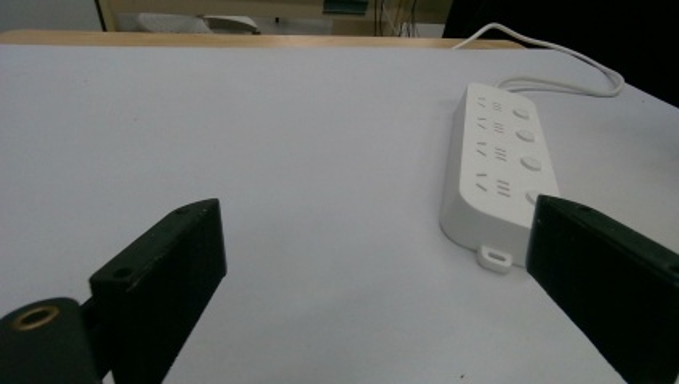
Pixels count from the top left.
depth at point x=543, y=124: 0.379 m
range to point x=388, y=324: 0.169 m
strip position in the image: x=495, y=160
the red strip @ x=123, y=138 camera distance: Not in frame
